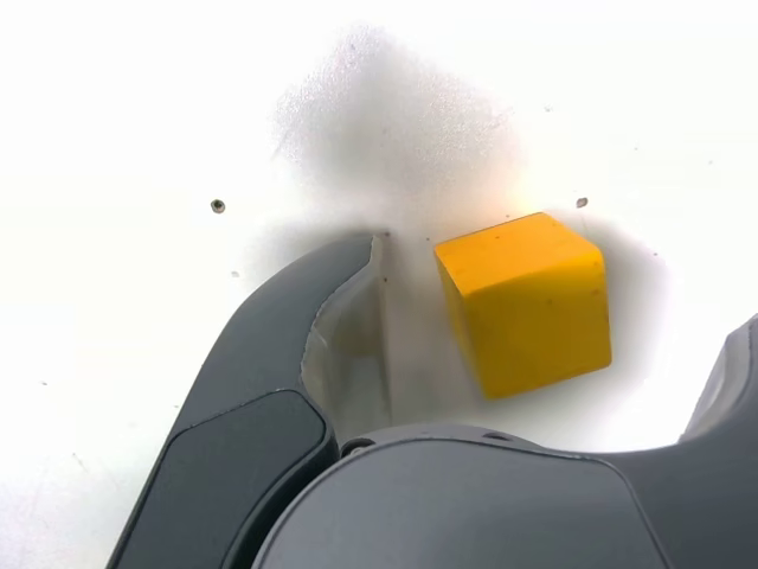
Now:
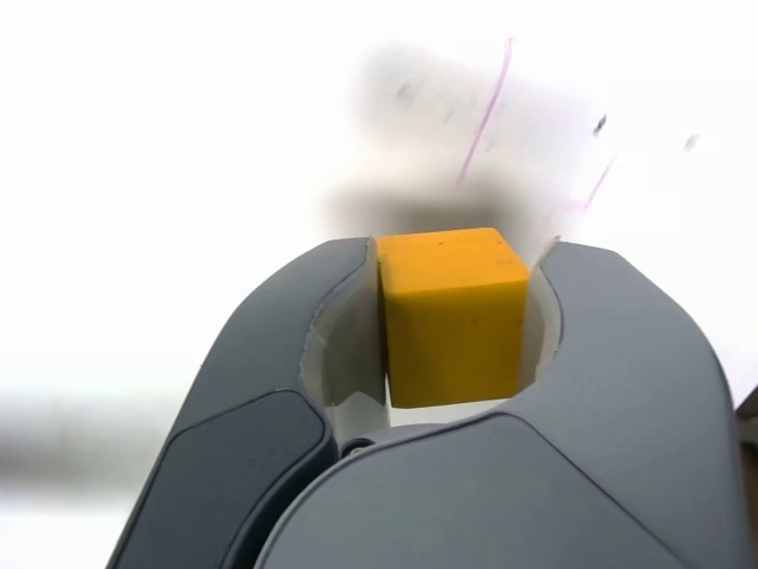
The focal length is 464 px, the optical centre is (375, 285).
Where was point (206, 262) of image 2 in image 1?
out of view
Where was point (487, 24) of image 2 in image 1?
hidden
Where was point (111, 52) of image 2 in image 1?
out of view
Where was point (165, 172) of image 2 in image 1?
out of view
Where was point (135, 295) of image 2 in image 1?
out of view
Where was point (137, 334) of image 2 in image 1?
out of view
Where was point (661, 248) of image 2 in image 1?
out of view
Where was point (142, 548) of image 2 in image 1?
on the gripper
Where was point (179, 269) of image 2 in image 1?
out of view
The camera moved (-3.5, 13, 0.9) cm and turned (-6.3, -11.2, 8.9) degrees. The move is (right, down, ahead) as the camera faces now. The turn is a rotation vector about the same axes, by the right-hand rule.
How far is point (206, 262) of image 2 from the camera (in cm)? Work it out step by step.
In image 1: out of view, so can't triangulate
Depth ~ 23.2 cm
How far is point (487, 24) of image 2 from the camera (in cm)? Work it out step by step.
In image 1: hidden, so can't triangulate
Depth ~ 18.0 cm
